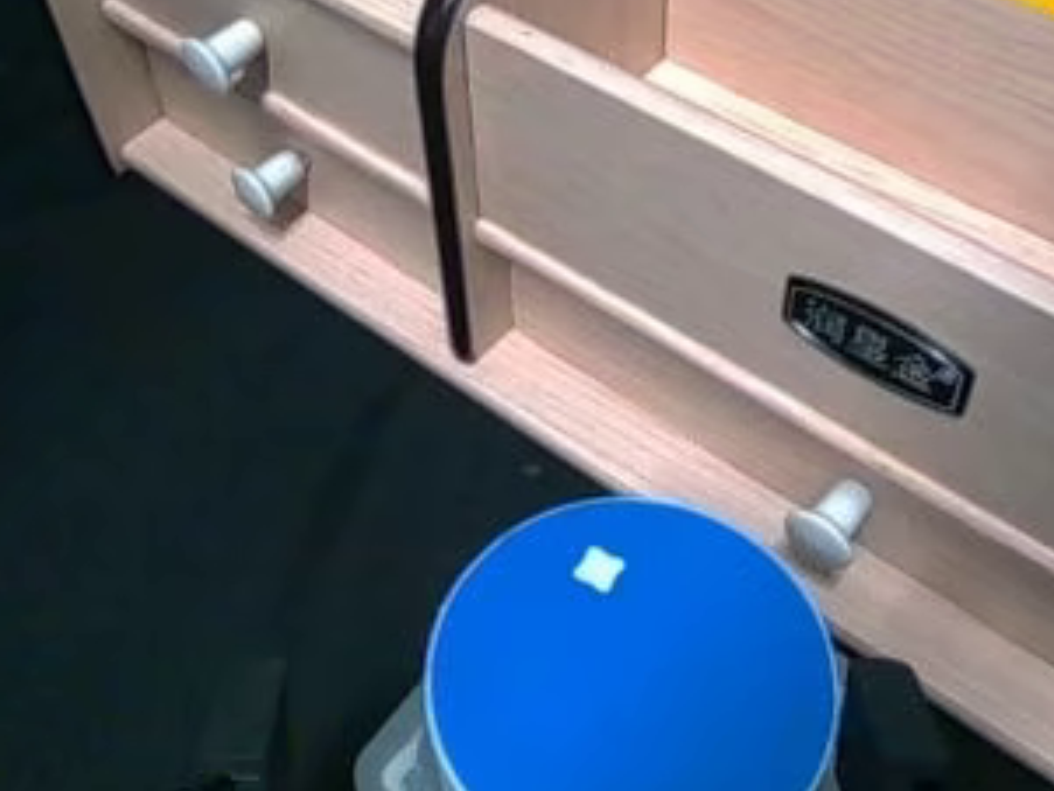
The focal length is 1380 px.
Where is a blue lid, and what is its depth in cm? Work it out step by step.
Location: (632, 677)
Edges: (425, 689), (835, 689)
Size in the image = 835 - 425 = 410 px
Actual size ≈ 5.2 cm
Depth = focal length · actual size / size in the image = 1380 · 5.2 / 410 = 17.5 cm
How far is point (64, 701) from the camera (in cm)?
23.7
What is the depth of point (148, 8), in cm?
29.2
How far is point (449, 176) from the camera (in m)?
0.240
